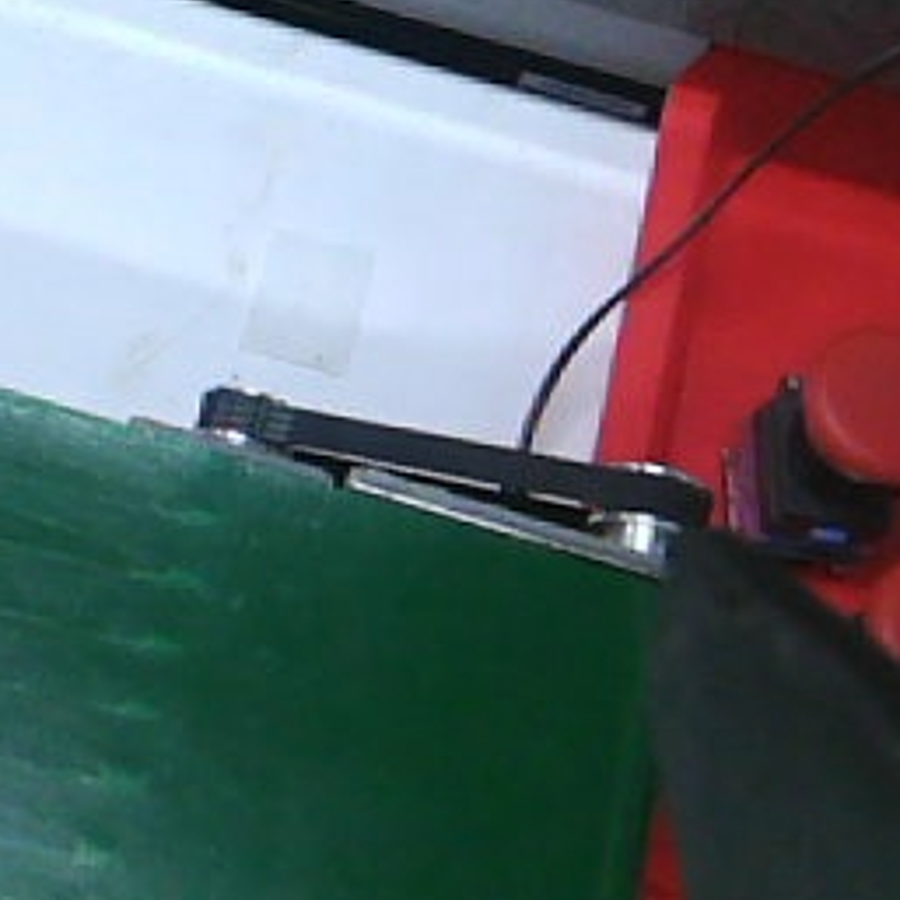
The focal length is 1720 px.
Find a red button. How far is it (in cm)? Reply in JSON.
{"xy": [884, 393], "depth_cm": 38.6}
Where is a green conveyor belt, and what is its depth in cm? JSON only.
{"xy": [222, 768], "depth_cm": 34.9}
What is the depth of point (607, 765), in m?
0.353
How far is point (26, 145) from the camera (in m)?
0.499
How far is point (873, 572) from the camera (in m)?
0.443
